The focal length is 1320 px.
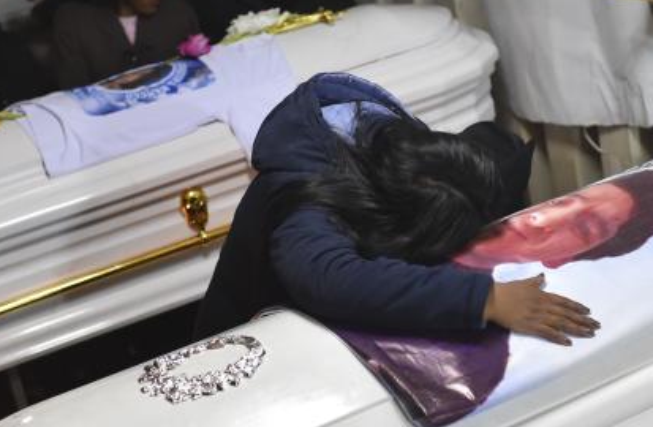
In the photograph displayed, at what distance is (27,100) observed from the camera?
3474 mm

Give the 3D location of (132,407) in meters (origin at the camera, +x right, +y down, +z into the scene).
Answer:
(-0.28, 0.28, 1.87)

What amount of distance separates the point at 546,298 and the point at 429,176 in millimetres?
292

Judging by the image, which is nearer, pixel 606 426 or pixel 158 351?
pixel 606 426

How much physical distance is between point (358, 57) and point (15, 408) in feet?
4.05

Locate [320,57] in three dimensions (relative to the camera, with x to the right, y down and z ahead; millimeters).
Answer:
(-15, -380, 3227)

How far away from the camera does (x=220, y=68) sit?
10.6 ft

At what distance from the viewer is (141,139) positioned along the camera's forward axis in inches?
121

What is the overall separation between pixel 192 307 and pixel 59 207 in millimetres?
603

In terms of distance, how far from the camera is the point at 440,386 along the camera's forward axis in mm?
1811

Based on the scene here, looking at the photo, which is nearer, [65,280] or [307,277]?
[307,277]

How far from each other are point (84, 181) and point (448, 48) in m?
0.98

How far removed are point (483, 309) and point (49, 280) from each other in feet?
4.69

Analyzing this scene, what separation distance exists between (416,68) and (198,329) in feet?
3.58

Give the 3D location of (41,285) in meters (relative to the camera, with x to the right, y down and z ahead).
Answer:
(-0.64, 0.16, 2.99)

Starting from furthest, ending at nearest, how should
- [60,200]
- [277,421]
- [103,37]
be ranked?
[103,37] → [60,200] → [277,421]

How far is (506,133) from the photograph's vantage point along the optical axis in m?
2.57

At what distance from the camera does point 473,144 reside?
217cm

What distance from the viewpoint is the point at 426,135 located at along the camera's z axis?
83.4 inches

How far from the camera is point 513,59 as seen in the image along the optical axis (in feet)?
11.7

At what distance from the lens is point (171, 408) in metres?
1.85

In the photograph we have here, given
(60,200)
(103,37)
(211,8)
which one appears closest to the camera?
(60,200)
